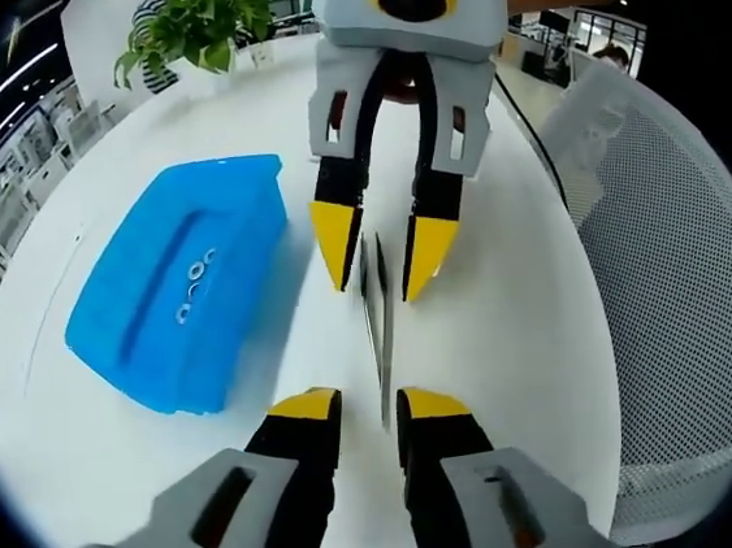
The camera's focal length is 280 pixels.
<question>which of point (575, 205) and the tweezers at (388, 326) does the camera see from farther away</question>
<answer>Looks like point (575, 205).</answer>
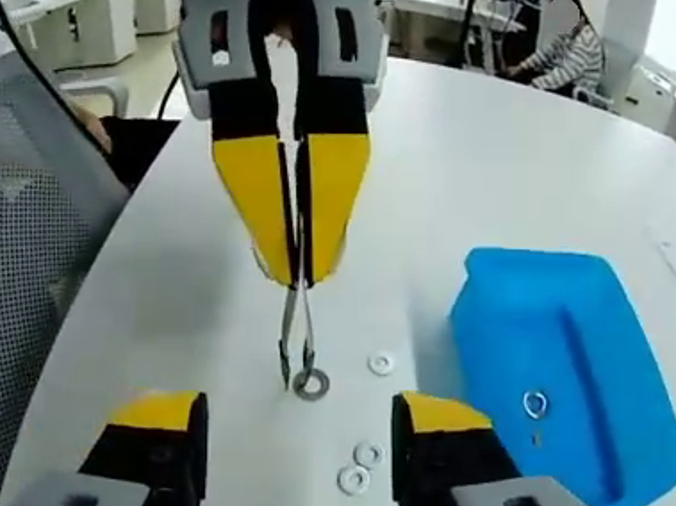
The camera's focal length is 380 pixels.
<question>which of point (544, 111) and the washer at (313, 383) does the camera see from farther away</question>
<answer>Looks like point (544, 111).</answer>
